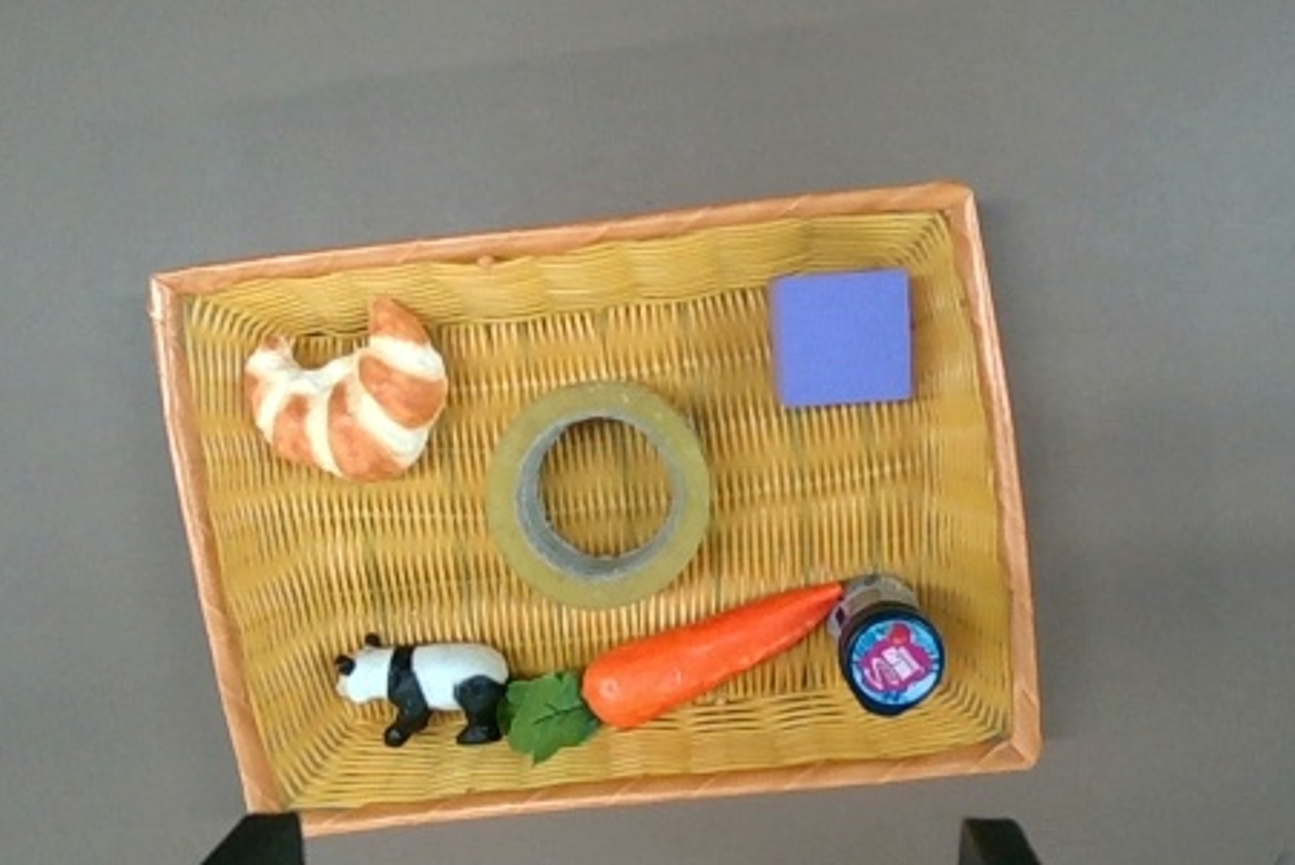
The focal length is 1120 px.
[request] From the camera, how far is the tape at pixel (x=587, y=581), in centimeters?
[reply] The depth is 55.6 cm.
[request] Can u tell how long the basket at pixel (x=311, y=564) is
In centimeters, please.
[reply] Roughly 40.1 cm at its longest.
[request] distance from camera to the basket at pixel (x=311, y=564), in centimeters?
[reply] It's roughly 60.1 cm from the lens.
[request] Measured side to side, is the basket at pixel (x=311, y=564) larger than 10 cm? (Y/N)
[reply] Y
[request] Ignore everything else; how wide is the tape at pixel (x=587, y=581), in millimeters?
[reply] 111 mm or so.
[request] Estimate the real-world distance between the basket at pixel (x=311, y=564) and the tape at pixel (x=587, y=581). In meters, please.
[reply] About 0.161 m, straight-line.
